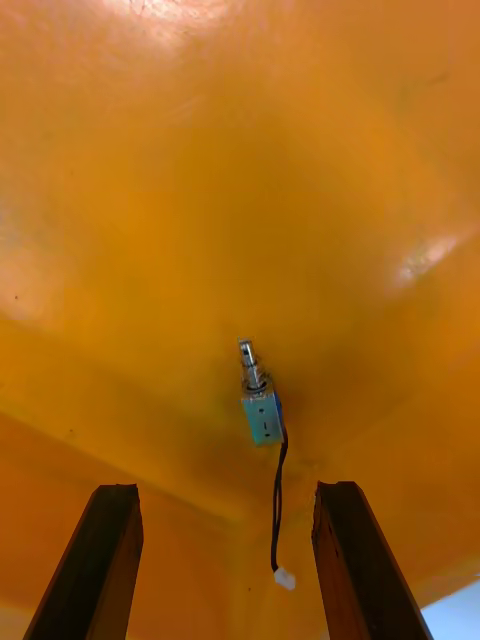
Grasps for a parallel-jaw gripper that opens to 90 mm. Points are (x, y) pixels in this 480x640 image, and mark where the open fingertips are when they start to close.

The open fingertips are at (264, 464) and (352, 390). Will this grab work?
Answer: No

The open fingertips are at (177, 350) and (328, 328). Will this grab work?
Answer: No

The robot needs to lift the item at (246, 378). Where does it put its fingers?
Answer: [[217, 395], [299, 379]]

